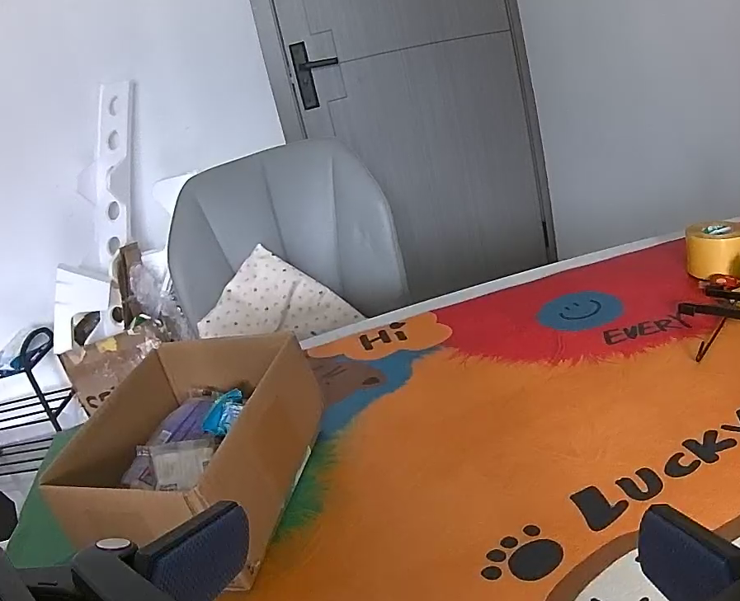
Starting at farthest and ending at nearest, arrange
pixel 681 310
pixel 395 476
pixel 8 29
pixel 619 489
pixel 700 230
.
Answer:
pixel 8 29, pixel 700 230, pixel 681 310, pixel 395 476, pixel 619 489

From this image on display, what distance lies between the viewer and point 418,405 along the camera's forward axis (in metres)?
0.553

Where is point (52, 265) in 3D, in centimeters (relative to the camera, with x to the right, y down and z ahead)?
(-114.5, -14.9, 201.0)

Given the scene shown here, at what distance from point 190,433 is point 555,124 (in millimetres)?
1790

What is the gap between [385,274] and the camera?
1.225 m

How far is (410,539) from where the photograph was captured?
1.319ft

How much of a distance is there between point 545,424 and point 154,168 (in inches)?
71.61

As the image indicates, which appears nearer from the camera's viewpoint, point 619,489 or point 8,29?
point 619,489

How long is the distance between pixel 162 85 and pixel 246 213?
922mm

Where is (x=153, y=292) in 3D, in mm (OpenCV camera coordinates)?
(-702, -37, 1911)

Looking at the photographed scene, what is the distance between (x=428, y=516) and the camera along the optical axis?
0.420 metres

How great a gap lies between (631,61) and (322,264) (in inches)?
35.72

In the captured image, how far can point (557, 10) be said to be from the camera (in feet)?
5.430

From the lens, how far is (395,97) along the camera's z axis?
6.646 ft

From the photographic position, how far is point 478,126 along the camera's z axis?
209.7 cm

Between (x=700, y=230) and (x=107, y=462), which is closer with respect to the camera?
(x=107, y=462)

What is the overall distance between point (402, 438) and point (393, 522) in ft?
0.337

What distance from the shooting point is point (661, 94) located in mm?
1274

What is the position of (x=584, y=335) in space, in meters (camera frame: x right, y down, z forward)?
(0.213, 0.033, 0.589)

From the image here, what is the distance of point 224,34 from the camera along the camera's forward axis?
1.868 meters

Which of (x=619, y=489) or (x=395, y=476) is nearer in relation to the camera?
(x=619, y=489)

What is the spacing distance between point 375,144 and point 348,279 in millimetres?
938

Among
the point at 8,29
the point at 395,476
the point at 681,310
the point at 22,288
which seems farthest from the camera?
the point at 22,288
